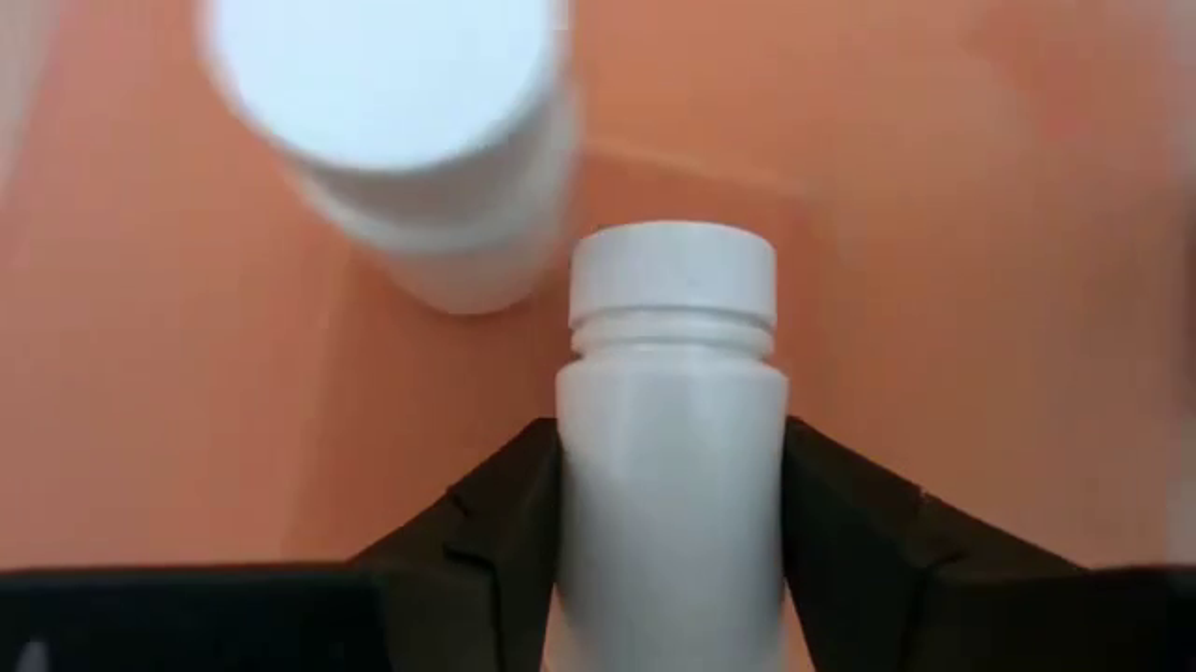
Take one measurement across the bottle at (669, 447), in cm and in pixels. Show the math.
Real span ≈ 3.2 cm
Endpoints: (564, 445), (780, 450)
Span in the image = √((780 - 564)² + (450 - 445)²) = 216 px
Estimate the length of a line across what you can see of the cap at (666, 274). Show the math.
Real span ≈ 3.1 cm
Endpoints: (572, 274), (774, 274)
Span in the image = 774 - 572 = 202 px
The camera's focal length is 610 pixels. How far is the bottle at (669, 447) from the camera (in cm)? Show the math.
Depth = focal length · real span / span in the image = 610 · 3.2 / 216 = 9.0 cm
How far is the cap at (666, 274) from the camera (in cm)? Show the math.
Depth = focal length · real span / span in the image = 610 · 3.1 / 202 = 9.4 cm
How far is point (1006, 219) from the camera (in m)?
0.148
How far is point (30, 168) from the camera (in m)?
0.120
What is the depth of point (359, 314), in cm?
12.5
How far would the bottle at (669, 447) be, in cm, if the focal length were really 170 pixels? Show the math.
Depth = focal length · real span / span in the image = 170 · 3.2 / 216 = 2.5 cm
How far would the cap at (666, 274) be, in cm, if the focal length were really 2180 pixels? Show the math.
Depth = focal length · real span / span in the image = 2180 · 3.1 / 202 = 33.5 cm
